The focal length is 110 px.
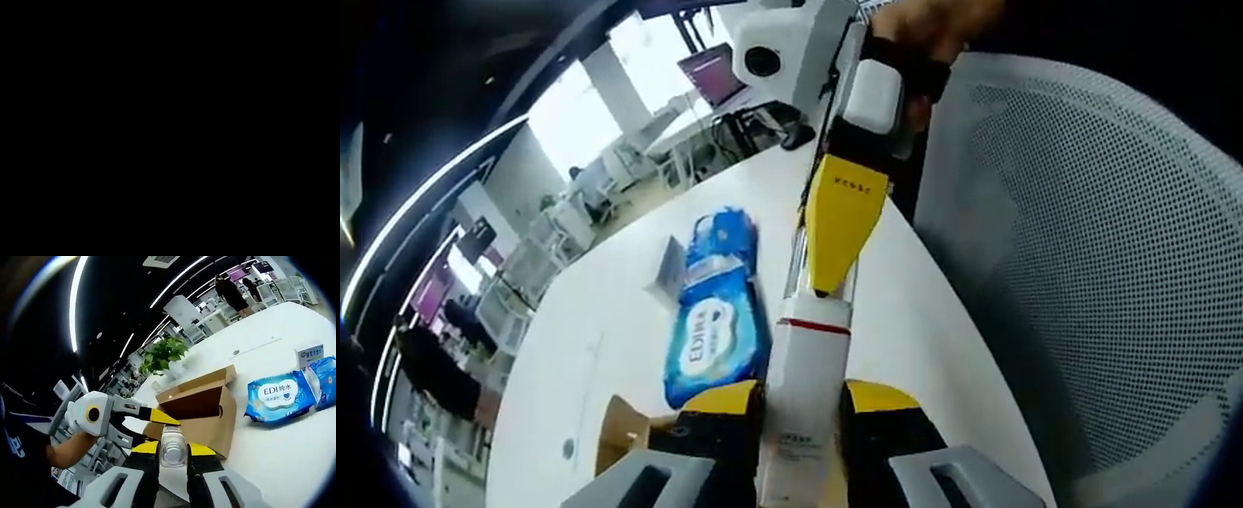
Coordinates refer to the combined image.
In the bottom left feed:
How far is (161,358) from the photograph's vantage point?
2.285 feet

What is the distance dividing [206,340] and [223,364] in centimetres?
64.2

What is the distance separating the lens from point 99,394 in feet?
0.513

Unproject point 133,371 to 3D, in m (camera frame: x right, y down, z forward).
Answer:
(-2.298, -1.112, 6.110)

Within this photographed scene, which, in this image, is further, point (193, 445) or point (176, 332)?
point (176, 332)

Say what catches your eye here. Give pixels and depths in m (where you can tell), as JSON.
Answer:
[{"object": "open cardboard shoe box", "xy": [197, 413], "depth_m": 0.372}, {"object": "potted plant", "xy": [163, 355], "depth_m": 0.699}, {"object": "small sign card", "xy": [308, 355]}]

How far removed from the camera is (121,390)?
19.792 ft

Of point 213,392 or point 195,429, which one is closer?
point 213,392

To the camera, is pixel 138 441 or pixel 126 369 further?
pixel 126 369

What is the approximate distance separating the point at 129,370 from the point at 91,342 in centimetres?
343.4

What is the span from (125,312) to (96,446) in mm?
4085

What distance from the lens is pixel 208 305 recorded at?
3934 millimetres

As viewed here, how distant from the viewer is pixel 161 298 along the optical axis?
3.705 meters

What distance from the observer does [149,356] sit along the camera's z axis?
65.7 cm

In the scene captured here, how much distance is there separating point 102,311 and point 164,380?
3022 millimetres

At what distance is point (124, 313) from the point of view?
289.3cm

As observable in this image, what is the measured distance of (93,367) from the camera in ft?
13.295

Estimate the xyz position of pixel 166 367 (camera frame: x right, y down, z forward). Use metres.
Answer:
(-0.042, -0.143, 0.656)
